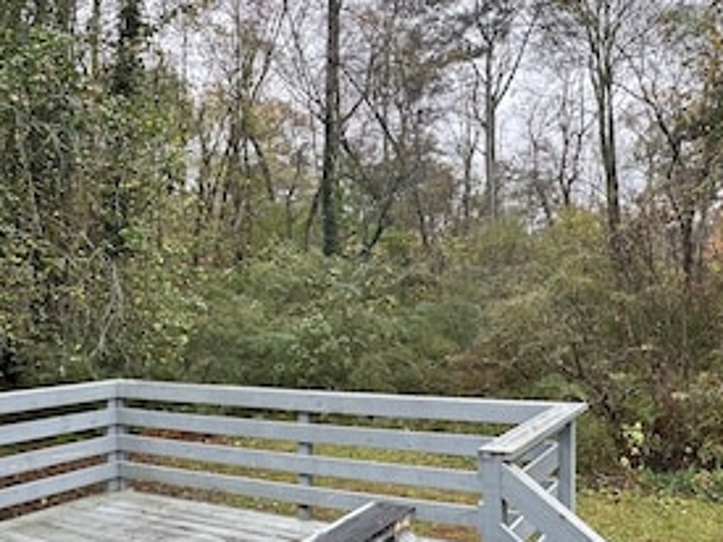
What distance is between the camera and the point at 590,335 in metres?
7.12

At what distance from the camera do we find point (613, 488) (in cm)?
594

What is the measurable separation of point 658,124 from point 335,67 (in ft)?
15.3

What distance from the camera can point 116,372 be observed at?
6.67m

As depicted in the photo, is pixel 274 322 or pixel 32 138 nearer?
pixel 32 138

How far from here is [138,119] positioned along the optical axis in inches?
221

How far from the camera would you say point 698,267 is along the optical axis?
712 centimetres

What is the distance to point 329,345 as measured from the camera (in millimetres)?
7507

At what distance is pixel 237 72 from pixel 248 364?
6593mm

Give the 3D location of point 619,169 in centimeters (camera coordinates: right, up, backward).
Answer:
(408, 157, -1085)

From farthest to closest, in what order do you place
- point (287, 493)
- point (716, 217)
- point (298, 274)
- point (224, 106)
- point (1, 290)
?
point (224, 106)
point (298, 274)
point (716, 217)
point (1, 290)
point (287, 493)

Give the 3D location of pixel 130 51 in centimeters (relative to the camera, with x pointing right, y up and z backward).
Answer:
(-202, 193, -654)

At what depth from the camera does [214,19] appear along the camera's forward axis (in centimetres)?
1150

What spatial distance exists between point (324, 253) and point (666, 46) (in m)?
5.48

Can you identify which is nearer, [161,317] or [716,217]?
[161,317]

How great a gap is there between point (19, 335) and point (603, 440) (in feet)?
16.2

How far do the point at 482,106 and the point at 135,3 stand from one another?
8543 millimetres

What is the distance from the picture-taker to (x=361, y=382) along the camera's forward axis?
787cm

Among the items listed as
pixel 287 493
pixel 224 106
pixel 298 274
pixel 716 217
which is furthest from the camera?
pixel 224 106

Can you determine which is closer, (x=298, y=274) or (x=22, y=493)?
(x=22, y=493)

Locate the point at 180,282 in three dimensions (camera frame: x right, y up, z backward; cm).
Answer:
(-162, -13, -656)

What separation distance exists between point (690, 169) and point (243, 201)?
25.4 feet

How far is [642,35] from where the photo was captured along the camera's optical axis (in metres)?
10.3
